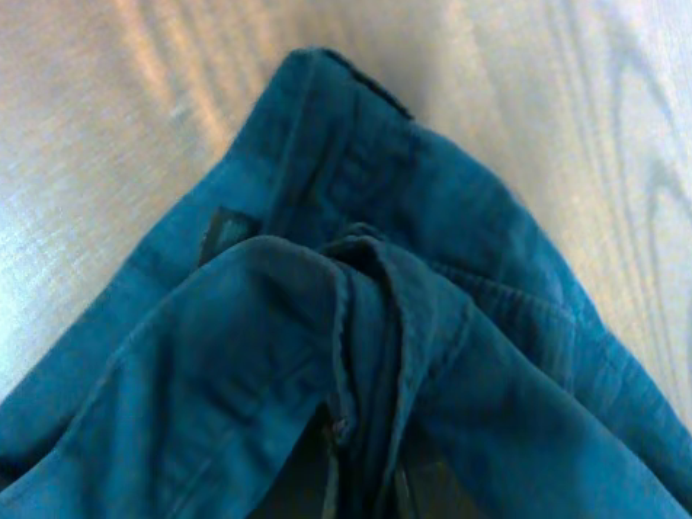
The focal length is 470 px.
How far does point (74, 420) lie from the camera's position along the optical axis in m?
0.142

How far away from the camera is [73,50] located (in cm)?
14.7

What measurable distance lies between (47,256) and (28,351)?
29 mm

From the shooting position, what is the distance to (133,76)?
6.12 inches

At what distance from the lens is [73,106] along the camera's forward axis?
0.148 meters

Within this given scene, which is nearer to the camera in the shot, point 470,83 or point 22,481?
point 22,481

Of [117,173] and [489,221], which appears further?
[489,221]

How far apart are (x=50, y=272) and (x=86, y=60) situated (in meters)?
0.067

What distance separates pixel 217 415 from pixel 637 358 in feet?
0.878

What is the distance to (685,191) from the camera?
31.0cm

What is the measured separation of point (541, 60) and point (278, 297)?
0.191 metres

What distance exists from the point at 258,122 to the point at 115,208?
56 millimetres

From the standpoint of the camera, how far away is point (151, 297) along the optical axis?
0.504ft

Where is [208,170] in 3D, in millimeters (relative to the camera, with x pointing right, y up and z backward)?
(-48, 31, -168)

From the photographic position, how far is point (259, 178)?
168mm

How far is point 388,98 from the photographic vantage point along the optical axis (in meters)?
0.196

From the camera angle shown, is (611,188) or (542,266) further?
(611,188)

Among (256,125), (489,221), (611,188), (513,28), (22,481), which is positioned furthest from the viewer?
(611,188)

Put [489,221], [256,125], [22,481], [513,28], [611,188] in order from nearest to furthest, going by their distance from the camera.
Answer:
1. [22,481]
2. [256,125]
3. [489,221]
4. [513,28]
5. [611,188]

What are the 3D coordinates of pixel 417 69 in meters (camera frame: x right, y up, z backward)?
(0.032, 0.084, -0.206)

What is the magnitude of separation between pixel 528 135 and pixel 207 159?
0.162 m

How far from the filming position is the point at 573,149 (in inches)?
10.08

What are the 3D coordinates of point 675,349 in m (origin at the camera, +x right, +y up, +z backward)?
(0.228, -0.062, -0.315)
